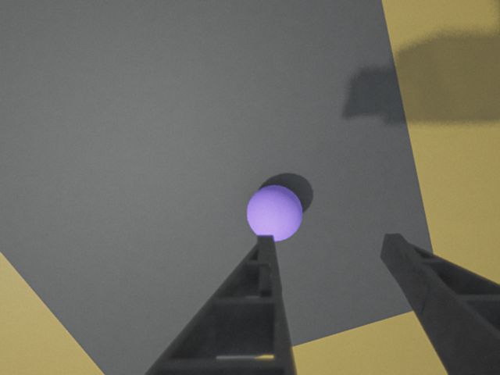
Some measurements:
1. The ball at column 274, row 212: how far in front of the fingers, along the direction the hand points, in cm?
9.8 cm
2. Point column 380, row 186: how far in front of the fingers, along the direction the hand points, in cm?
13.8 cm
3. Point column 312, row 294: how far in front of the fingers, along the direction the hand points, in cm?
13.5 cm
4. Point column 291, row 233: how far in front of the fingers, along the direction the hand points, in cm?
10.0 cm
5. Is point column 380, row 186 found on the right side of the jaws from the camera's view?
yes
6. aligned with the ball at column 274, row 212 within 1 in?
no
